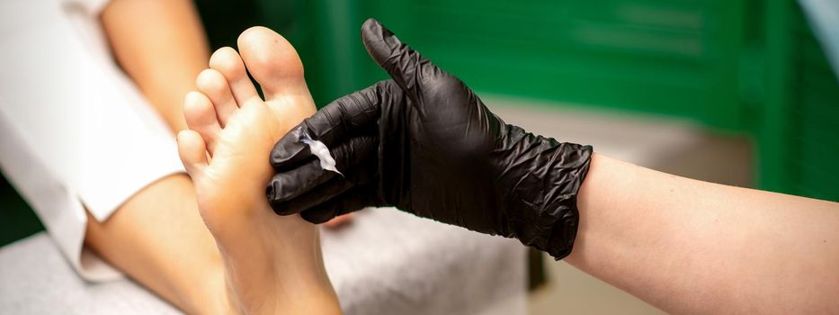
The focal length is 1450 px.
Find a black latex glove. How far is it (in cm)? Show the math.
Pixel: (432, 157)
Endpoints: (289, 132), (577, 189)
Apparent size = √((577 − 289)² + (189 − 132)²) = 294 px
Real size ≈ 21.0 cm
Distance = focal length × real size ÷ apparent size = 1450 × 21.0 ÷ 294 = 103.6 cm
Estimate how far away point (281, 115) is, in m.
1.03
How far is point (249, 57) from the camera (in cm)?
103.1
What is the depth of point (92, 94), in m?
1.20
